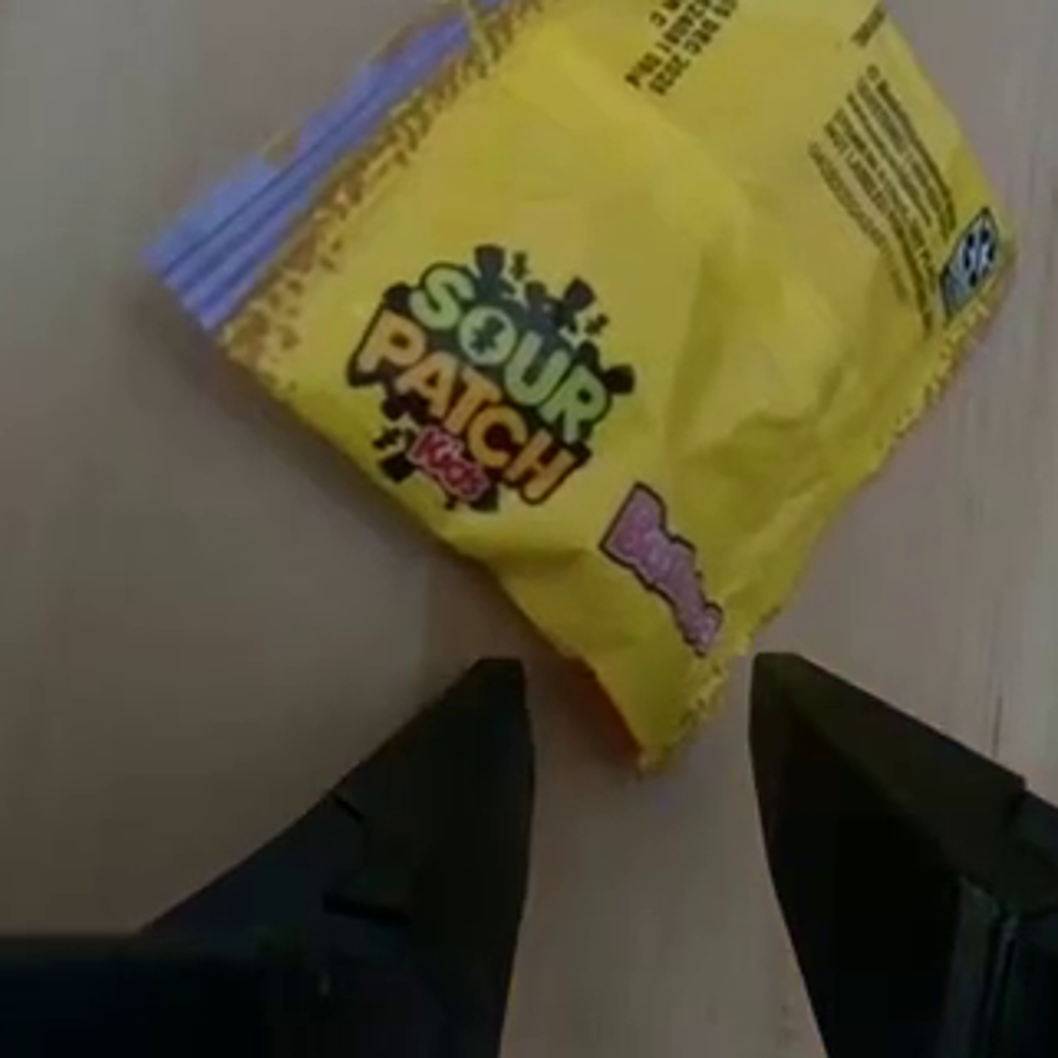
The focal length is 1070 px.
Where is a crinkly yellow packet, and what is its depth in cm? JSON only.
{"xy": [601, 268], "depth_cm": 9.6}
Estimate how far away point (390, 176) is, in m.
0.090
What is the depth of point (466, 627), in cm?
10.4
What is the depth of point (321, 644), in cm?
9.8
